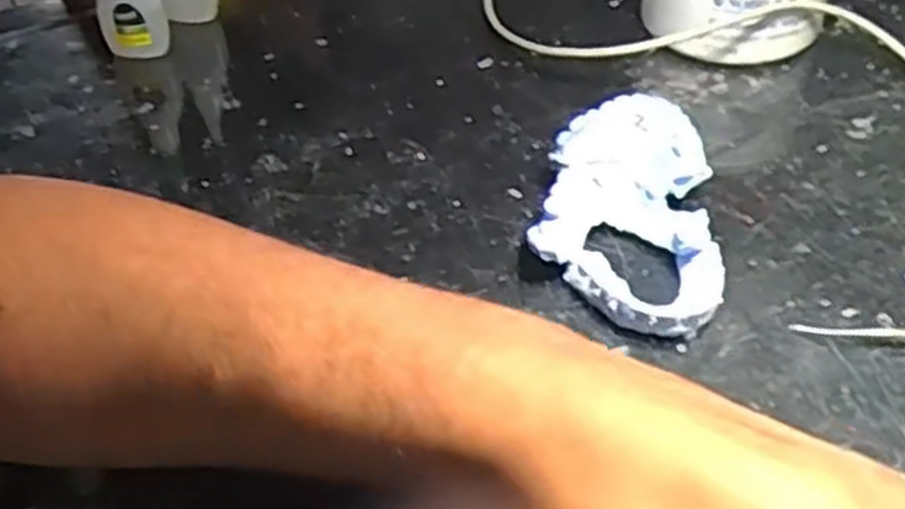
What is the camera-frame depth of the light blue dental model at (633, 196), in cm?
39.6
